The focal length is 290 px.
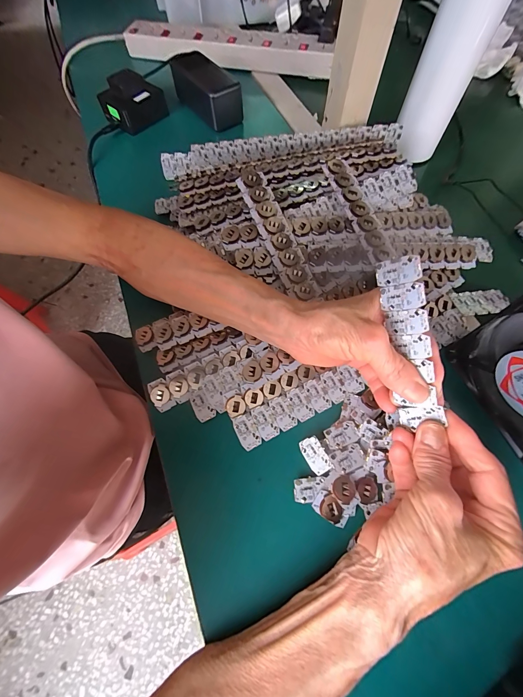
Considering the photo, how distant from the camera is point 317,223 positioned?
0.296m

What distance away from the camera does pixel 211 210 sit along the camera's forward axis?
0.325 metres

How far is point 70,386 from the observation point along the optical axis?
310 millimetres

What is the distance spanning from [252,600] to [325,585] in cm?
6.6

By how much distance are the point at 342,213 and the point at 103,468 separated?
1.301 ft

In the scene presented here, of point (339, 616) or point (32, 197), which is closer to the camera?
point (339, 616)

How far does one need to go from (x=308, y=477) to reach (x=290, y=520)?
3.6 cm

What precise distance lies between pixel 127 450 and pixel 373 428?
30.6cm

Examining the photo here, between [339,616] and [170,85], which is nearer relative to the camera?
[339,616]

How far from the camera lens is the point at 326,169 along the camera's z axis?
0.305m

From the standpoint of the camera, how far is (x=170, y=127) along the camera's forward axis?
0.466 meters

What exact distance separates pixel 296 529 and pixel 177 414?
0.463 ft

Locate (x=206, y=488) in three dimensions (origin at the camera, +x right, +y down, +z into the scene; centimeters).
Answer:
(-4.7, 11.9, 24.4)

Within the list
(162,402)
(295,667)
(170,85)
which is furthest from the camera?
(170,85)

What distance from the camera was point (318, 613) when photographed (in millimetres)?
173

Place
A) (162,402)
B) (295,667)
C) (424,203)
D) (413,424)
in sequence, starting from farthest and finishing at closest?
(424,203) → (162,402) → (413,424) → (295,667)

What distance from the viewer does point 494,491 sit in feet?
0.587

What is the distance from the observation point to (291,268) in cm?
27.6

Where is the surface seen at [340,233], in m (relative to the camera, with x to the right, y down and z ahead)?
(0.082, -0.119, 0.297)

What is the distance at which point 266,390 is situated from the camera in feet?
0.870

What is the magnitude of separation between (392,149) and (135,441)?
481mm

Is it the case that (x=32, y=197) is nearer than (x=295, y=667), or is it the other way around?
(x=295, y=667)

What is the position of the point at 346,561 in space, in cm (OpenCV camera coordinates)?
(5.5, 13.8, 18.6)
